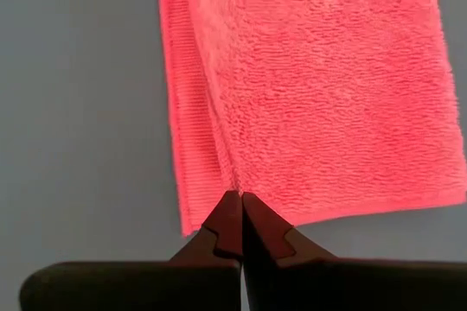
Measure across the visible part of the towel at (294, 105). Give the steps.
Real span ≈ 17.2 cm
Edges: (170, 117), (454, 91)
Apparent span = √((454 - 170)² + (117 - 91)²) = 285 px
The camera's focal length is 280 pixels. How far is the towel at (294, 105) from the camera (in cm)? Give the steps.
Distance from the camera = focal length × real span / apparent span = 280 × 17.2 / 285 = 16.9 cm
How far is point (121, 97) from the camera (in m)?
0.170
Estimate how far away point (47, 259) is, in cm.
15.9
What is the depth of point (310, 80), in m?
0.167
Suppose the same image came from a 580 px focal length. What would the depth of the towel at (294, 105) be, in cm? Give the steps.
Distance from the camera = focal length × real span / apparent span = 580 × 17.2 / 285 = 35.0 cm
